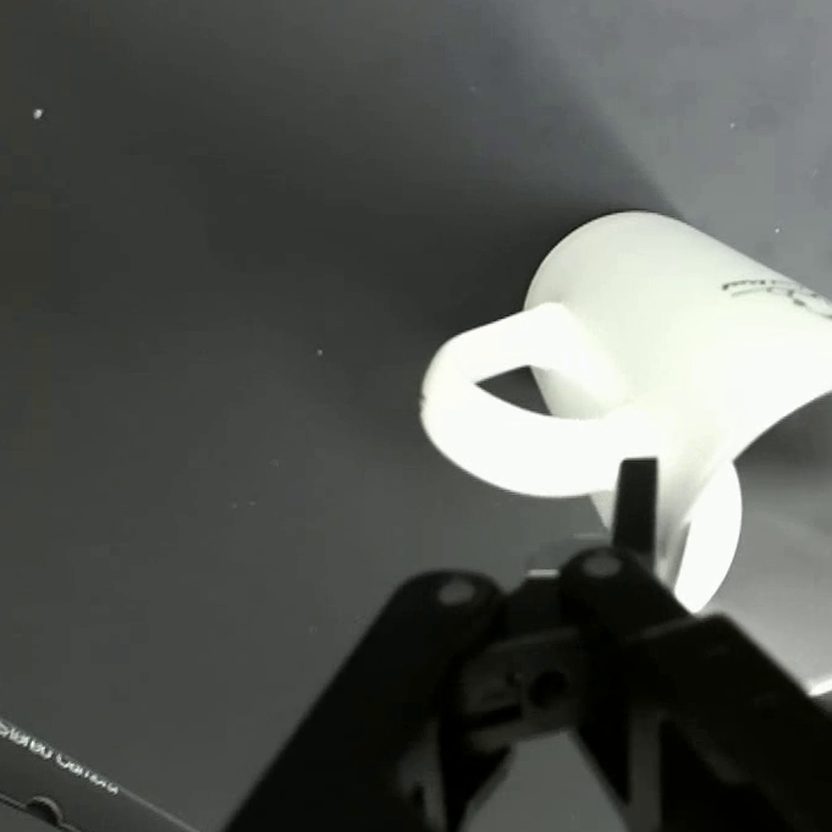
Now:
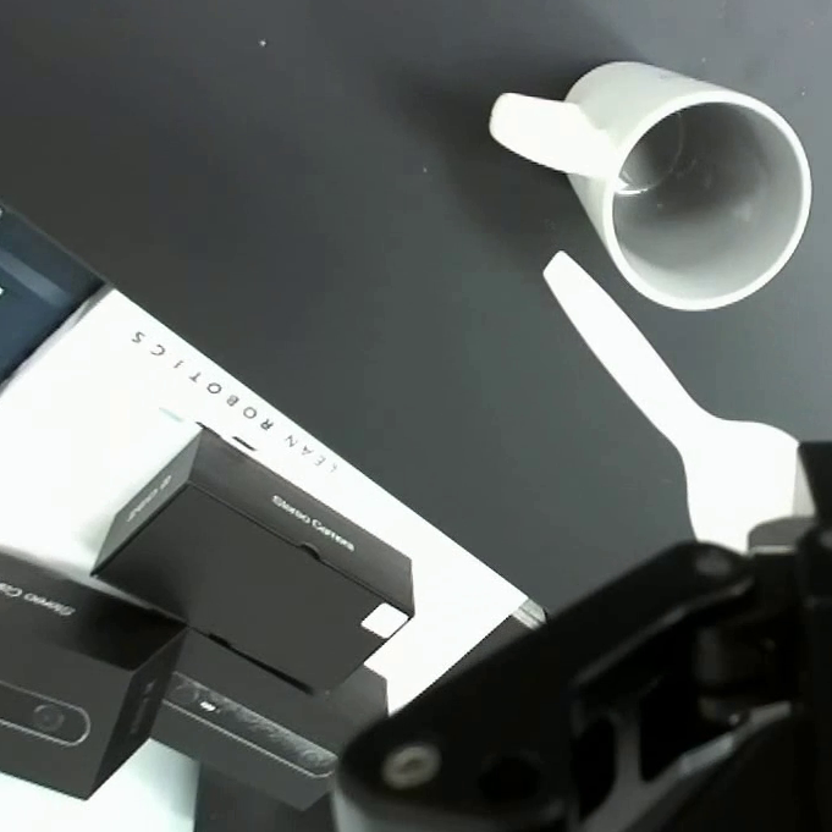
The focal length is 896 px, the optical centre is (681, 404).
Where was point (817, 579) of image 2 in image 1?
on the gripper
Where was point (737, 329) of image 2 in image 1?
hidden
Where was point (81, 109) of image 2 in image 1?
out of view
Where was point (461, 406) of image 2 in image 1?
hidden
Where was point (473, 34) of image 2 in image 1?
[425, 156]
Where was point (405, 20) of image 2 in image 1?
[306, 117]
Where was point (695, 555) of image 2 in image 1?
on the gripper
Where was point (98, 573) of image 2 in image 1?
out of view
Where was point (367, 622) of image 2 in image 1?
out of view
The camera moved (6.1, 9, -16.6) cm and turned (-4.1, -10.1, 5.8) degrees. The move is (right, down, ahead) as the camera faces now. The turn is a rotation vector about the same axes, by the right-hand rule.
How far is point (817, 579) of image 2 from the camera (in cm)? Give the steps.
Match in image 1: it moves with the camera, so can't triangulate
Depth ≈ 11.7 cm
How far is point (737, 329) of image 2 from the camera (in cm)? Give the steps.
Match in image 1: hidden, so can't triangulate
Depth ≈ 52.7 cm
